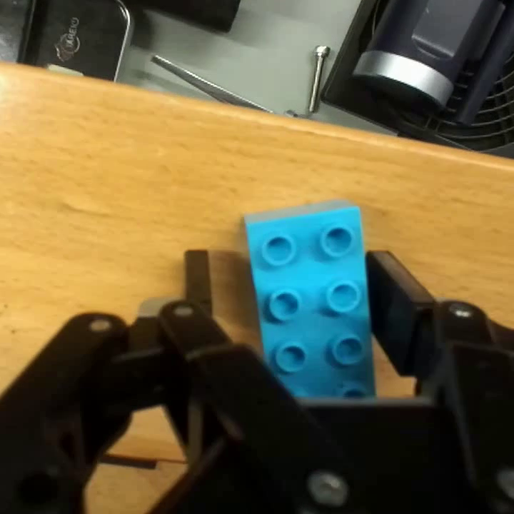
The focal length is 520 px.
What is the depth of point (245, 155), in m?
0.171
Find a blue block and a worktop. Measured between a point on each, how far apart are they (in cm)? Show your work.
Blue block: pixel (315, 306), depth ≈ 15.7 cm
Worktop: pixel (23, 178), depth ≈ 17.5 cm
Difference across the image ≈ 10.2 cm
Depth difference = 17.5 − 15.7 = 1.8 cm
Total distance = √(difference across the image² + depth difference²) = √(10.2² + 1.8²) = 10.4 cm
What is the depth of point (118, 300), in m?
0.185
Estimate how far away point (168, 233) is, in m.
0.178
